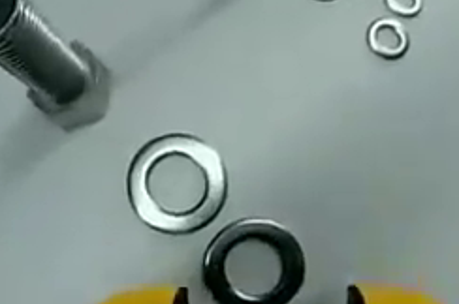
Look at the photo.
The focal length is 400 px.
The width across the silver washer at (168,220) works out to 3.6 cm.
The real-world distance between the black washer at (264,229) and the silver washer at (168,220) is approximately 3.5 cm.
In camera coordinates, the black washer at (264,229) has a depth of 13.8 cm.
